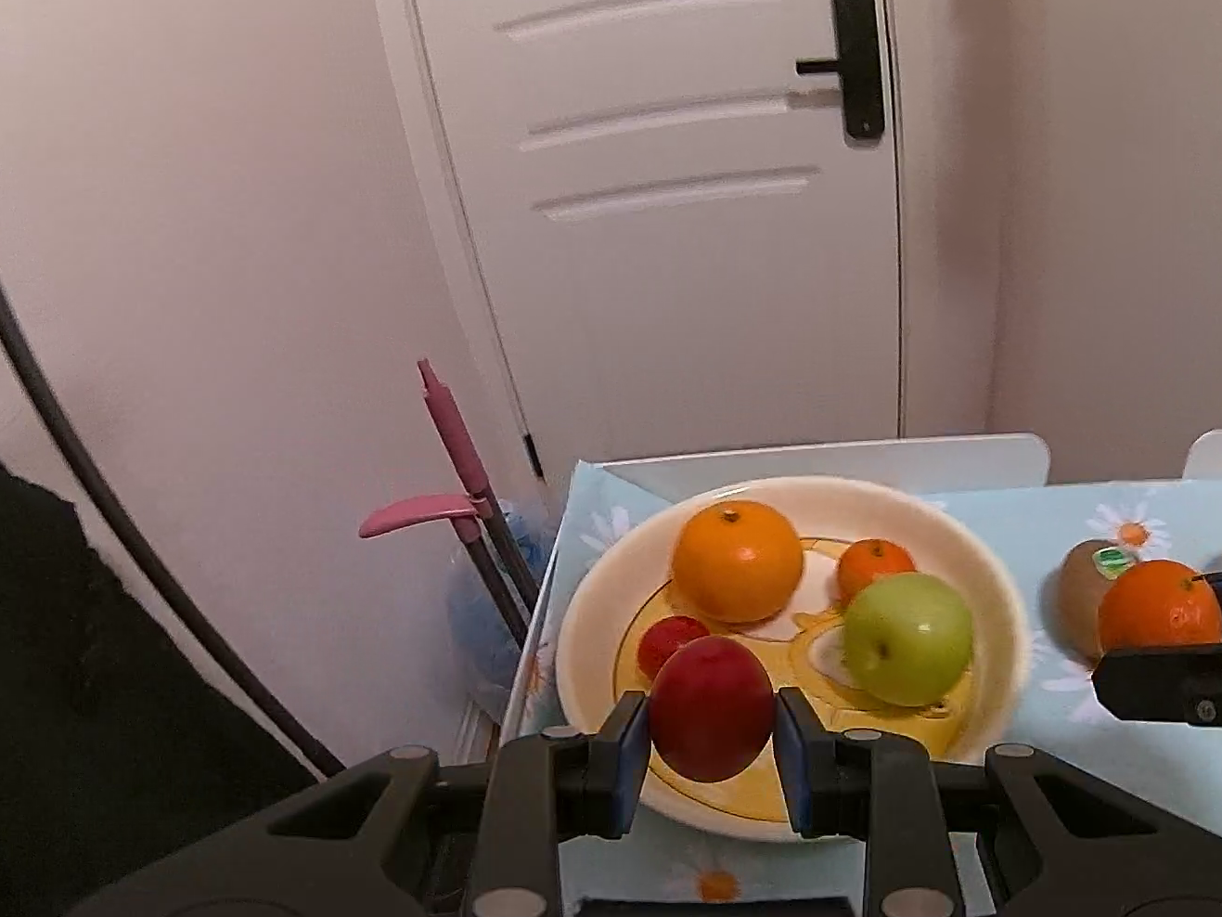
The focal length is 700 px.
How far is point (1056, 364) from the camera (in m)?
0.956
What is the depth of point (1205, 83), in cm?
40.8
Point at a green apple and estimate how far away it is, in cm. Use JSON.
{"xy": [909, 630], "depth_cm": 25.2}
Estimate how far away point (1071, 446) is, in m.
0.938
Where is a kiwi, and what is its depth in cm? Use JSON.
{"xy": [1090, 567], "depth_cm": 28.8}
